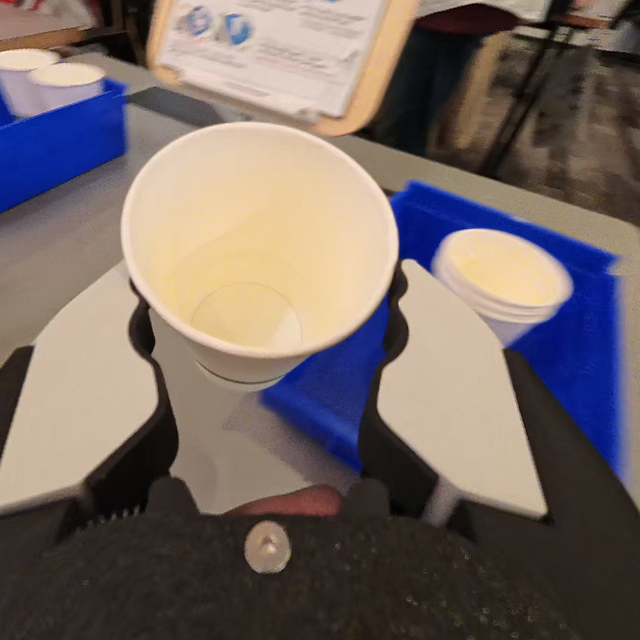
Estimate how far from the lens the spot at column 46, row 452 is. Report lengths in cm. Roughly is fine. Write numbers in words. Six centimetres.
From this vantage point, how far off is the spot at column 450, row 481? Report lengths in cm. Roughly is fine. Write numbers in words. Seven centimetres.
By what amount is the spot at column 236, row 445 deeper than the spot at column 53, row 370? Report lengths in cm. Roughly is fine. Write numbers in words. Twenty-four centimetres.
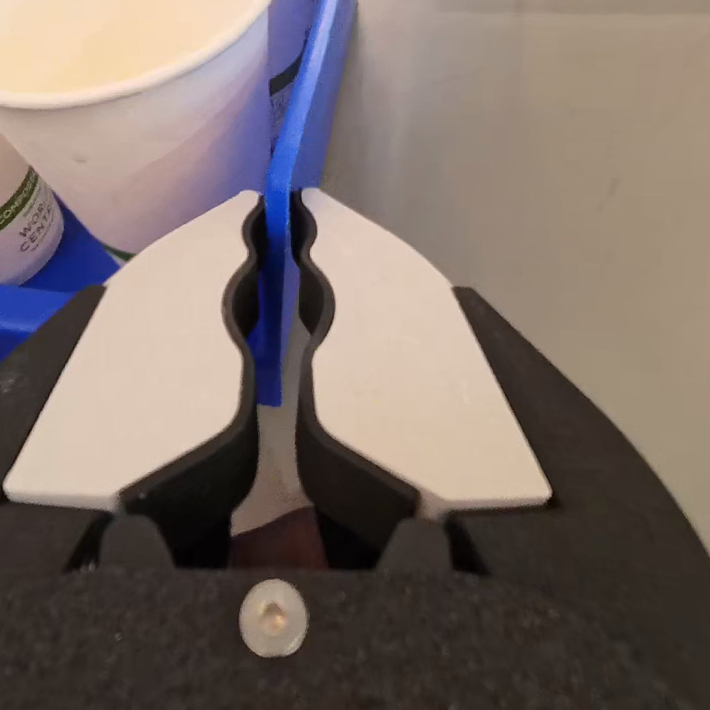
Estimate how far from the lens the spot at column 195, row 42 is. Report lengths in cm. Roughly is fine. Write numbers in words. Fourteen centimetres.
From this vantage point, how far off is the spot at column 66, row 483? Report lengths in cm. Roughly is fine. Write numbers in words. Six centimetres.
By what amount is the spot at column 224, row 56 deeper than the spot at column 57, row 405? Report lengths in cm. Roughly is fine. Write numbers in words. Four centimetres.
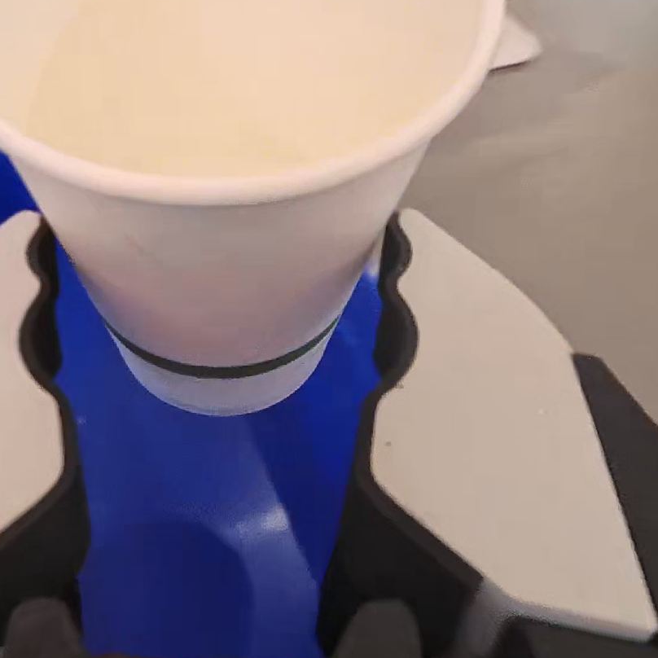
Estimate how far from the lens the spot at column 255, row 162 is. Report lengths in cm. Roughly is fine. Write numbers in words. Fifteen centimetres.
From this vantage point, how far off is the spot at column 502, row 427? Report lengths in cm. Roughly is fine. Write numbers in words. Eight centimetres.
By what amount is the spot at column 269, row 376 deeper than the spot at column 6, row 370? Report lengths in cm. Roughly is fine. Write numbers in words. Seven centimetres.
